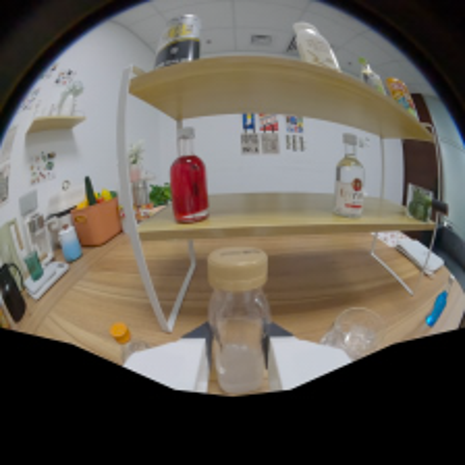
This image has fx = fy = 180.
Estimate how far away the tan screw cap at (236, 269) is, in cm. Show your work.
True span ≈ 2.9 cm
Edge pixels: (208, 269), (266, 269)
Span in pixels = 266 - 208 = 58 px
Distance = focal length · true span / span in pixels = 180 · 2.9 / 58 = 9.0 cm
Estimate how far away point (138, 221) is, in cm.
60.6
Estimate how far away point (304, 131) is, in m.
1.703
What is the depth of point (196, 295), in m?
0.311
